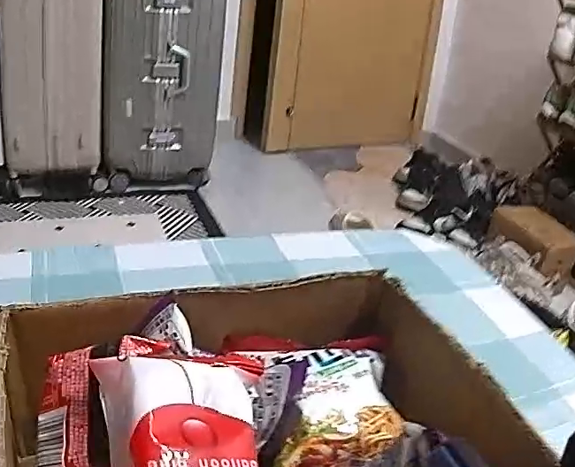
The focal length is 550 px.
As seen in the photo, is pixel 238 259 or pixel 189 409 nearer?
pixel 189 409

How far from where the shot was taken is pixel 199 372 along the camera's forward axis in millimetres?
211

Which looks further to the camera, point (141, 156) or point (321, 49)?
point (321, 49)

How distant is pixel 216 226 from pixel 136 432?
1.794 metres

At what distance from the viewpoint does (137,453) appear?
0.603 ft

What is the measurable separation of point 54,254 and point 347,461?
17.05 inches

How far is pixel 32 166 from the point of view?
78.29 inches

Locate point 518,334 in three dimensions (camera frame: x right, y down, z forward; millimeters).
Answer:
(240, 97, 519)

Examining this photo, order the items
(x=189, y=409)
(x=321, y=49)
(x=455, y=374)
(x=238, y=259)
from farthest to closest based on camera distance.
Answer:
(x=321, y=49)
(x=238, y=259)
(x=455, y=374)
(x=189, y=409)

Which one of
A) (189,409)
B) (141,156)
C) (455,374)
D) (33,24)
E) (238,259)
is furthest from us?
(141,156)

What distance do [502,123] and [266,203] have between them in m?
1.382

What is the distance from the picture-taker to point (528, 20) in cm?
240.3

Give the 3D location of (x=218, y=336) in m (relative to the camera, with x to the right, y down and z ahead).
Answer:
(-0.040, 0.059, 0.310)

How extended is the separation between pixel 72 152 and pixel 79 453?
2.016m

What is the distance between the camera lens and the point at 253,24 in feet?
8.484

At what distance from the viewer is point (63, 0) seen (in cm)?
172.6

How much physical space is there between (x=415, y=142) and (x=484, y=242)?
1347mm

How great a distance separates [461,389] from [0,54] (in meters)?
1.999

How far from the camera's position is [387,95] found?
2.980 metres

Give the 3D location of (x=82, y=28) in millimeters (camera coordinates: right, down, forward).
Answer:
(-722, -770, 1809)

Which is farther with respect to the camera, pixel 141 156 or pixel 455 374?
pixel 141 156

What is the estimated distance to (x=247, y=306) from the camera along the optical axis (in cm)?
31.0

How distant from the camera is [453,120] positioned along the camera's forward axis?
9.993ft
